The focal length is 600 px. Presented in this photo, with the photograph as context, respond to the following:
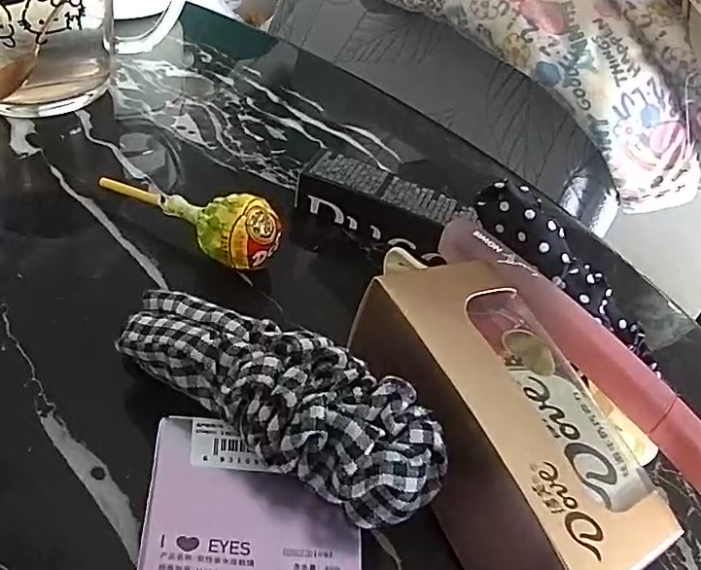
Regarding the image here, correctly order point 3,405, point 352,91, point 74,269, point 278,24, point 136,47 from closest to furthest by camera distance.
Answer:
1. point 3,405
2. point 74,269
3. point 136,47
4. point 352,91
5. point 278,24

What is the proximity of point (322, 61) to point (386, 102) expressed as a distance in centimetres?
6.4

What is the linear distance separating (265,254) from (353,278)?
37mm

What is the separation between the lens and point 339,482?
123mm

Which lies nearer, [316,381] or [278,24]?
[316,381]

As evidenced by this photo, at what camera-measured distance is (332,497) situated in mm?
126

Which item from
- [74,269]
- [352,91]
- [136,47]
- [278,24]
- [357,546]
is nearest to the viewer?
[357,546]

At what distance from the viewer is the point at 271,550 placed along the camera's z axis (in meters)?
0.122

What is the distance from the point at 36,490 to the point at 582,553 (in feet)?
0.447

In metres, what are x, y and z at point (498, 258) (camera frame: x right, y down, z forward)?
(0.048, -0.010, 0.192)

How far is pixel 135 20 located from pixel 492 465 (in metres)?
0.407

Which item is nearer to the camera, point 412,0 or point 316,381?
point 316,381

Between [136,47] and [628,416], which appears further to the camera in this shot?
[136,47]

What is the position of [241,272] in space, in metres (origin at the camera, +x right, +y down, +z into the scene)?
(-0.038, -0.004, 0.210)

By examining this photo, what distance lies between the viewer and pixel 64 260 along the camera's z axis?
198 millimetres

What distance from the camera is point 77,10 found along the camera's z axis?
0.242 m

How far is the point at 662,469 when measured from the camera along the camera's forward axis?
0.634ft

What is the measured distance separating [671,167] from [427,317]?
341mm

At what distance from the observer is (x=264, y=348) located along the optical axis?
0.466 ft

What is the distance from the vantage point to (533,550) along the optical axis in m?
0.121

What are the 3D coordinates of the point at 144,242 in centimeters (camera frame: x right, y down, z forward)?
(-7.5, -1.7, 21.3)

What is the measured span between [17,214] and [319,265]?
0.122 m

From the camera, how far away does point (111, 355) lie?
0.562 feet
